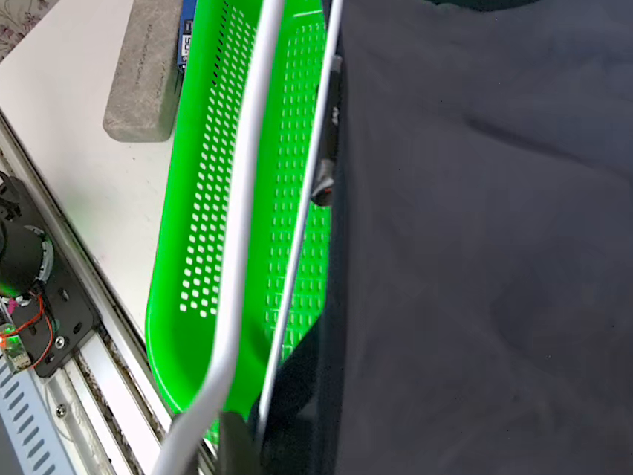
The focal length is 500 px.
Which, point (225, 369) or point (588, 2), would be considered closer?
point (225, 369)

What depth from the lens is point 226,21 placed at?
39.0 centimetres

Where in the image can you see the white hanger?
[252, 113]

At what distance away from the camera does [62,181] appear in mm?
475

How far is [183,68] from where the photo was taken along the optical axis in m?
0.444

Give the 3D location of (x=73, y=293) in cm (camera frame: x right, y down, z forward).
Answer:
(-21.9, 4.9, 42.9)

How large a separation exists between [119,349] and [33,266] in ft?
0.352

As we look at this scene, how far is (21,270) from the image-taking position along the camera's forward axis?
406 mm

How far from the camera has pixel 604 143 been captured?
289 mm

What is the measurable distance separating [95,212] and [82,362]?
12.8 centimetres

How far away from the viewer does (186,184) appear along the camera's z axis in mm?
337

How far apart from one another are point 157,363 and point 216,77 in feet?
0.658

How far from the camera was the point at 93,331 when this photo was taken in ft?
1.389

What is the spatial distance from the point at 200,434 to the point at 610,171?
0.263 m

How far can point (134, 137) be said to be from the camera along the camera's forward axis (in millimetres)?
449

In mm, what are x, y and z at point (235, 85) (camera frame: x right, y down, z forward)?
(-67, -118, 402)

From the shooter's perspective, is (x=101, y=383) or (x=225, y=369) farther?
(x=101, y=383)
